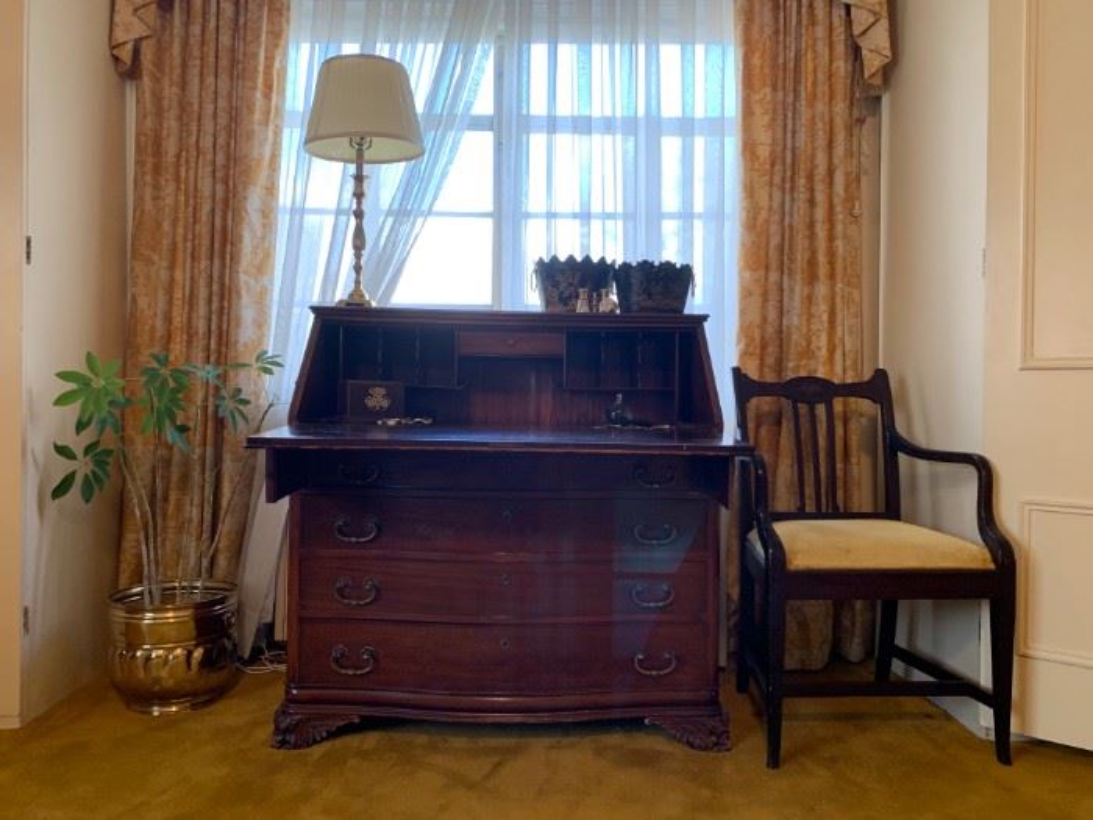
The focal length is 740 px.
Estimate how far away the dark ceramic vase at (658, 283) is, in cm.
204.5
